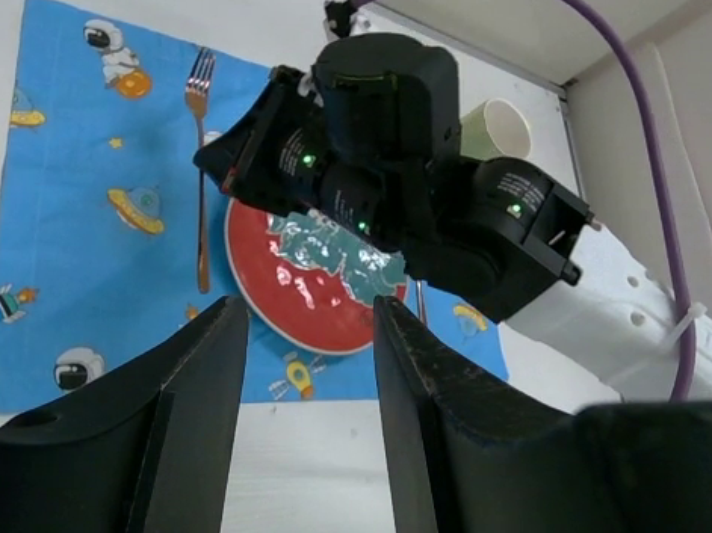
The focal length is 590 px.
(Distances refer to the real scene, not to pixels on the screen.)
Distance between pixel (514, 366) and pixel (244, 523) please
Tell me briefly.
The distance of pixel (514, 366) from pixel (244, 523) is about 0.393 meters.
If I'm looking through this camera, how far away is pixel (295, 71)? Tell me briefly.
The photo places pixel (295, 71) at a depth of 0.390 meters.
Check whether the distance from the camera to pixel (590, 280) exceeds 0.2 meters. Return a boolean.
true
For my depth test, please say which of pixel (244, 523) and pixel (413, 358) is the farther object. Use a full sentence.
Between pixel (244, 523) and pixel (413, 358), the greater distance from the camera belongs to pixel (244, 523).
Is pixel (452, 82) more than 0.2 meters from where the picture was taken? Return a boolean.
true
